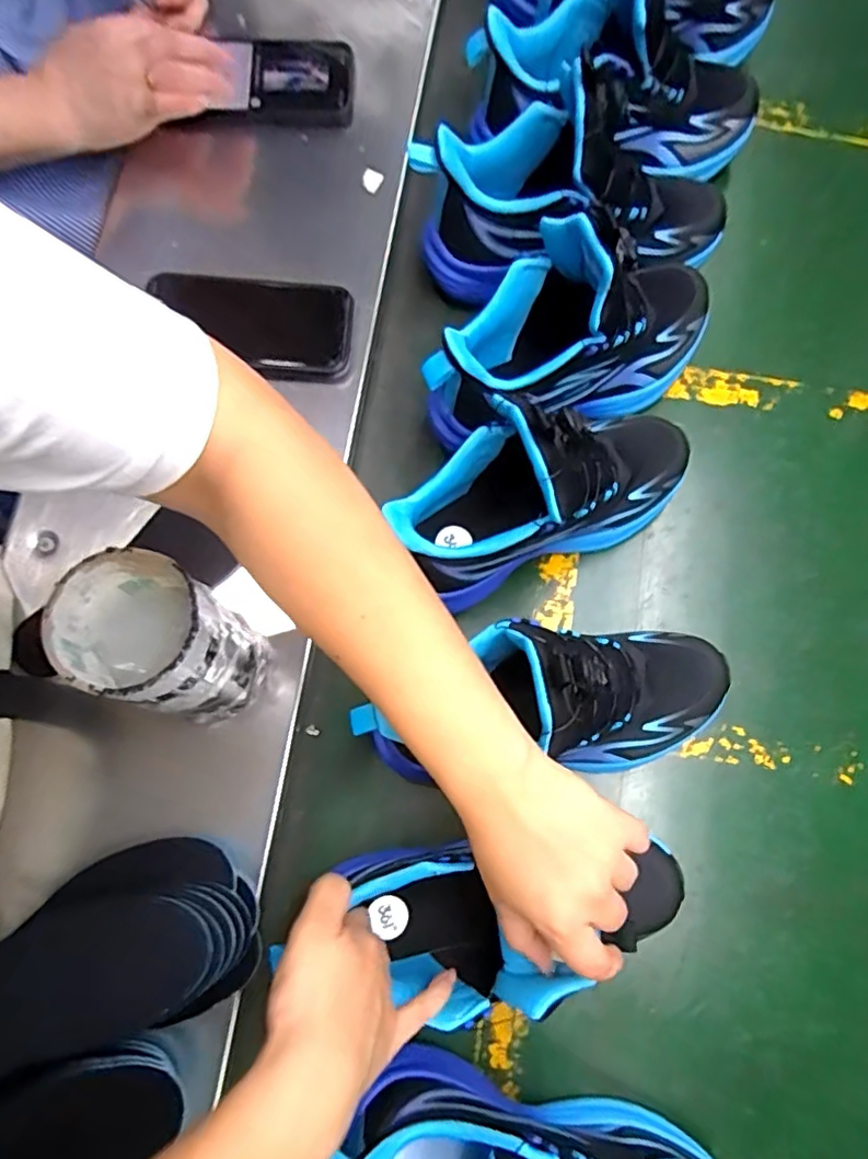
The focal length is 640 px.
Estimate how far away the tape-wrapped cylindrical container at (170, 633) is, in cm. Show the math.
Opposite edges: (41, 608), (269, 667)
Real size parallel to the image plane ≈ 14.7 cm
Size in pixels = √((269 − 41)² + (667 − 608)²) = 236 px
Depth = focal length × real size ÷ size in pixels = 640 × 14.7 ÷ 236 = 39.9 cm
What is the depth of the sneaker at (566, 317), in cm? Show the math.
Opposite edges: (625, 255), (446, 449)
Real size parallel to the image plane ≈ 19.3 cm
Size in pixels = √((625 − 446)² + (449 − 255)²) = 264 px
Depth = focal length × real size ÷ size in pixels = 640 × 19.3 ÷ 264 = 46.8 cm
